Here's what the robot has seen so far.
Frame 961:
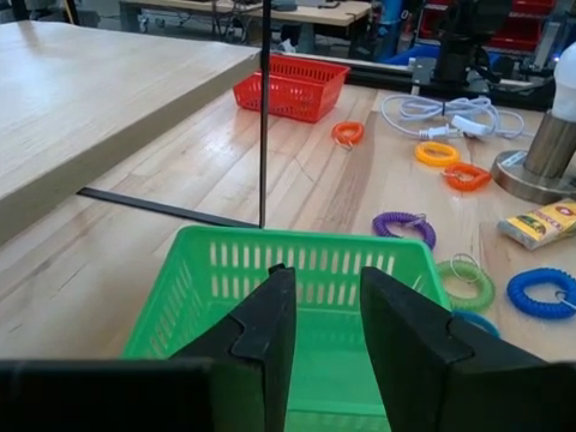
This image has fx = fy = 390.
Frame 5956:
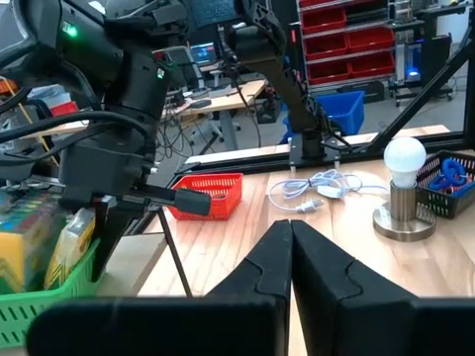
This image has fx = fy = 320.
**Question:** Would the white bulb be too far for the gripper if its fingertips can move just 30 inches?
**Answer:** no

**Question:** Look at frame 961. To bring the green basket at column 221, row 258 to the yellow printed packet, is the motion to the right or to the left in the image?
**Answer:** right

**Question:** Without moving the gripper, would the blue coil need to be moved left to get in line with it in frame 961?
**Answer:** yes

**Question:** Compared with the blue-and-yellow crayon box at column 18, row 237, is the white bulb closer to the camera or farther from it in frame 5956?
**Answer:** farther

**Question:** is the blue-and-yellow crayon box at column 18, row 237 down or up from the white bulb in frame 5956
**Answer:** down

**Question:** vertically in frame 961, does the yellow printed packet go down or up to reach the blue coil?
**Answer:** down

